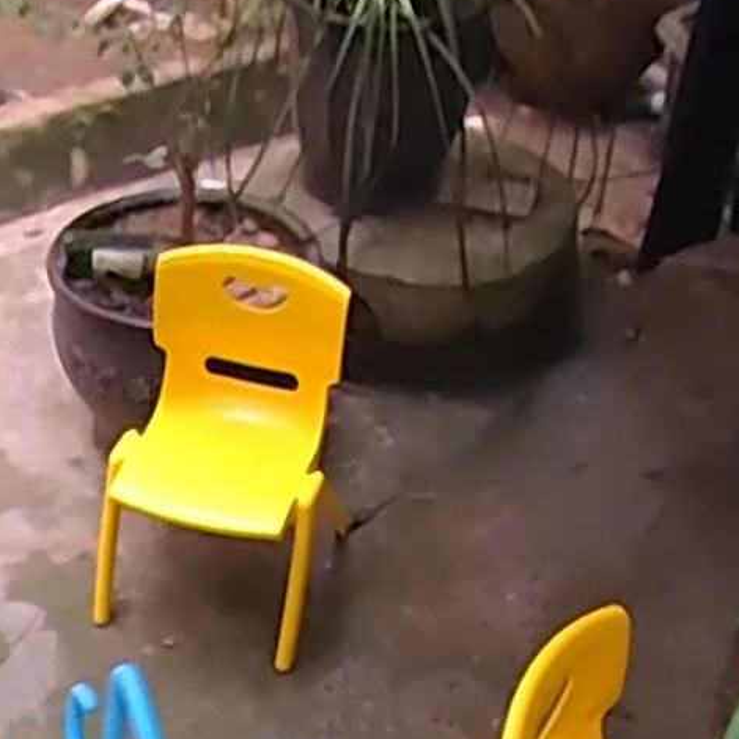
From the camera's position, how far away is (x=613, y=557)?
1.987 m

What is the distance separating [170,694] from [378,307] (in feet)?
2.426

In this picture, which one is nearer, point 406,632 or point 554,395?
point 406,632

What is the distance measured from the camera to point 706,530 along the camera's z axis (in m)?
1.994

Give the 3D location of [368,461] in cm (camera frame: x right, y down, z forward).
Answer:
(-0.2, 16.2, 201.2)

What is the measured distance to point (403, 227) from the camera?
1.960 m

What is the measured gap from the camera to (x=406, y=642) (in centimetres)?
170.0

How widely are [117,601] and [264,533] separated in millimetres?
305

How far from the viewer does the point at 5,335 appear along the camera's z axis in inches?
83.65

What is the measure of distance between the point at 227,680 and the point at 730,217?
1024 mm

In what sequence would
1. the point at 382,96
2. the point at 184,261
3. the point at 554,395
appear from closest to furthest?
the point at 184,261, the point at 382,96, the point at 554,395

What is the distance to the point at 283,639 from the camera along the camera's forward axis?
162.5cm

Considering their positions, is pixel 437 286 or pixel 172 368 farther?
pixel 437 286

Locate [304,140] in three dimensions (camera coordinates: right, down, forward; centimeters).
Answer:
(-11.3, -37.2, 200.7)

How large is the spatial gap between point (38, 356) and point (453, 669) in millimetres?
945

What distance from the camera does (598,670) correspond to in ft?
3.853

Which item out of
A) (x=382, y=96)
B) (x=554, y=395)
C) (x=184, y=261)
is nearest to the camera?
(x=184, y=261)

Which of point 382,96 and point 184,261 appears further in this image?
point 382,96

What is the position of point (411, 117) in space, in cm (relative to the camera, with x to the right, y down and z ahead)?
(5.9, -37.8, 187.3)

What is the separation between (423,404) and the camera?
2062 mm

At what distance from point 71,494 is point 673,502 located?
1019 mm

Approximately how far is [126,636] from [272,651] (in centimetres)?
22.0

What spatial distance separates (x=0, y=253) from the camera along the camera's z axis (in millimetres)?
2287
